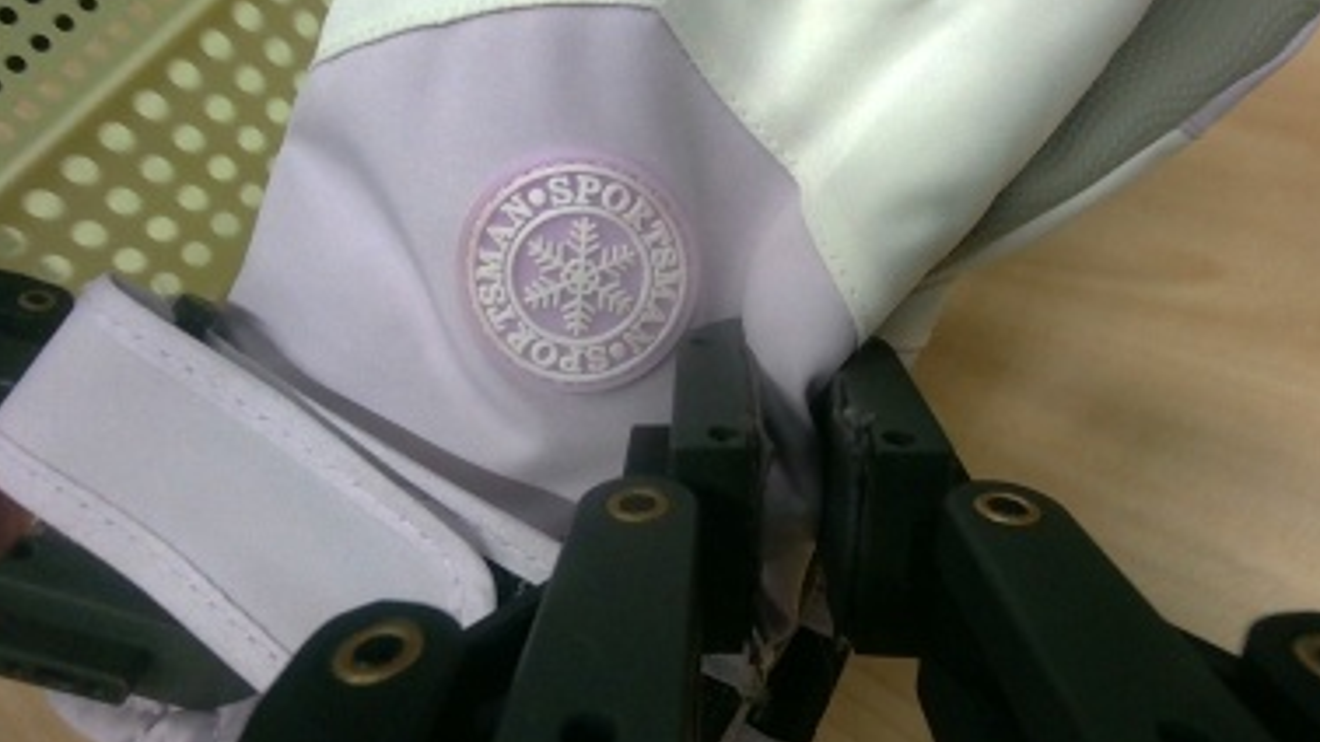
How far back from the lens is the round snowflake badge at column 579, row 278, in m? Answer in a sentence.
The camera is separated from the round snowflake badge at column 579, row 278 by 0.097 m.

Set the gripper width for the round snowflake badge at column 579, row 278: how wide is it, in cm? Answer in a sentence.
The width across the round snowflake badge at column 579, row 278 works out to 2.8 cm.

